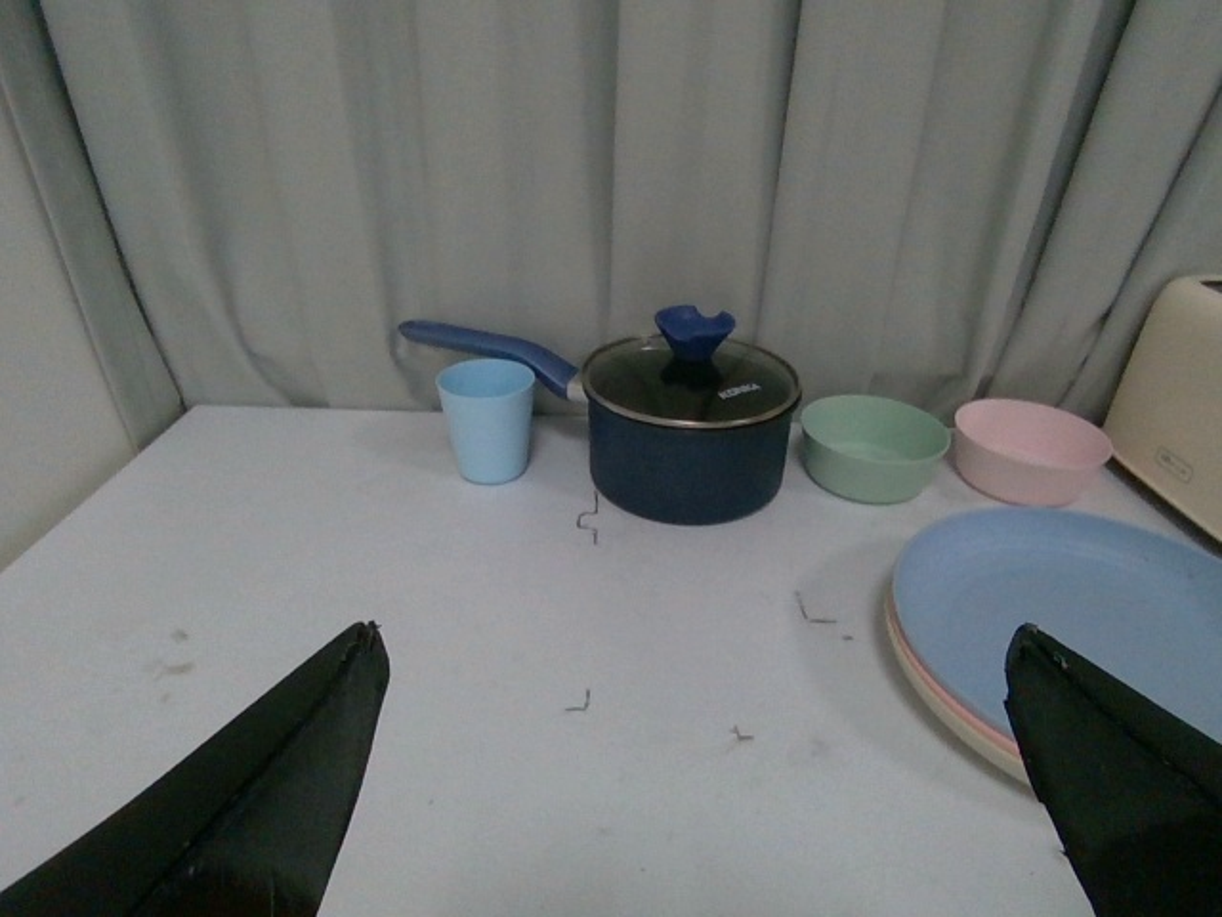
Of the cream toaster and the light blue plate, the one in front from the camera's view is the light blue plate.
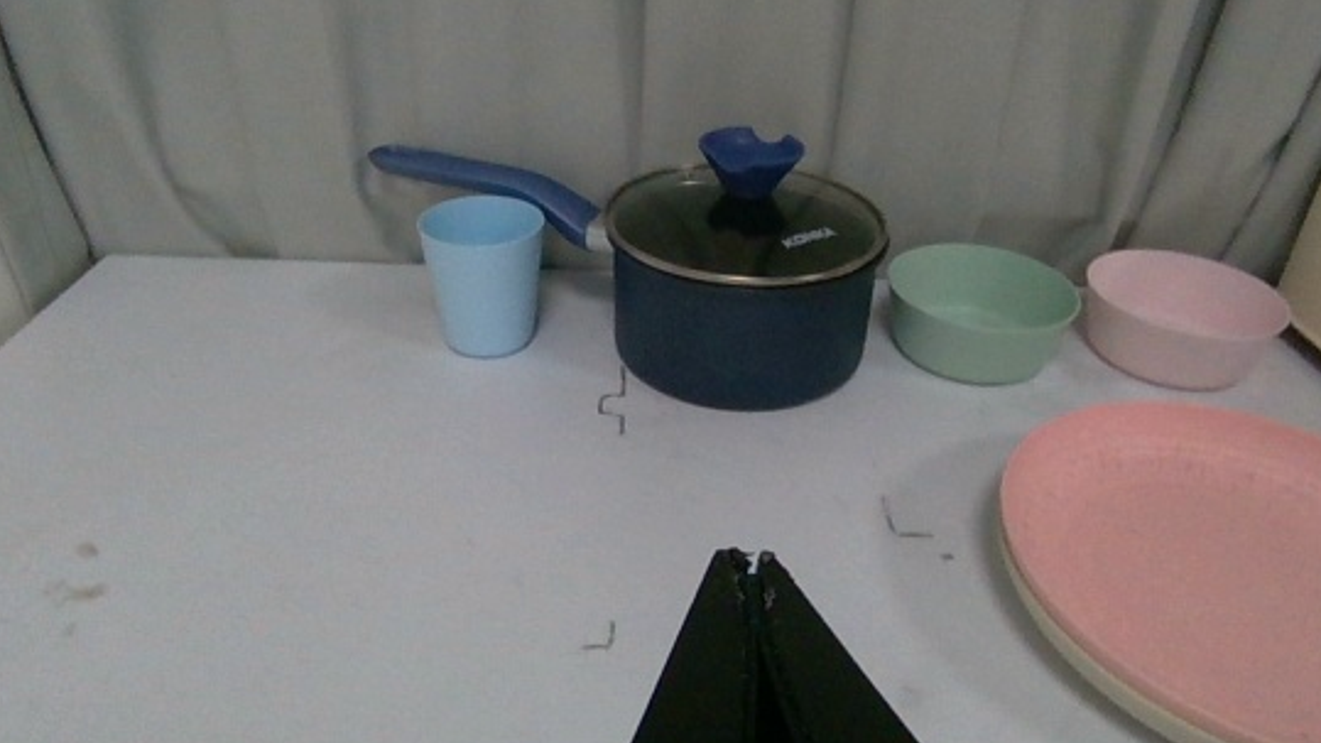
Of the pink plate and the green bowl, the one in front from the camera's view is the pink plate.
